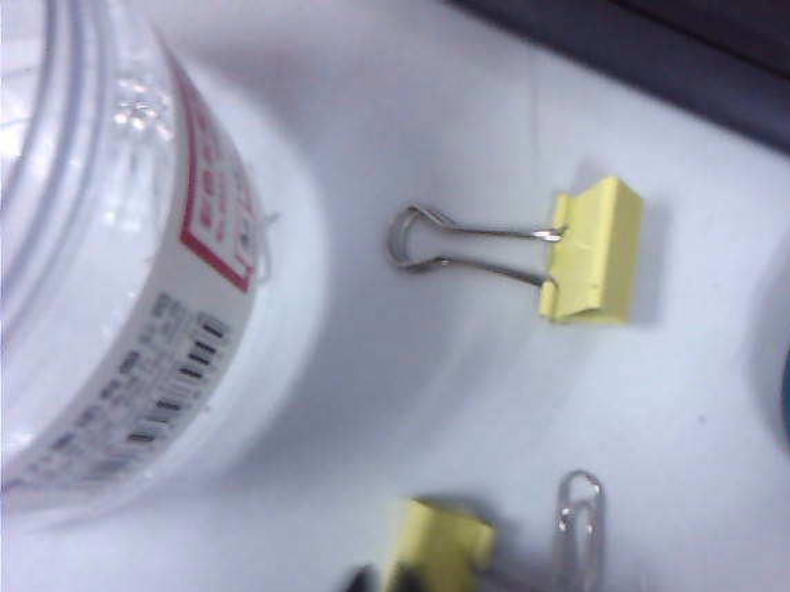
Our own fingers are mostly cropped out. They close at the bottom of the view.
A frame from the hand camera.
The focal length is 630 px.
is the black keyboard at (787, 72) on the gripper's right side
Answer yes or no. Yes.
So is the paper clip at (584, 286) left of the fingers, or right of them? Right, that's it.
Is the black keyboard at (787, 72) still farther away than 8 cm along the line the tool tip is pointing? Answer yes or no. No.
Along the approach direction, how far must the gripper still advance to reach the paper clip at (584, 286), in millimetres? I'd say 39 mm.
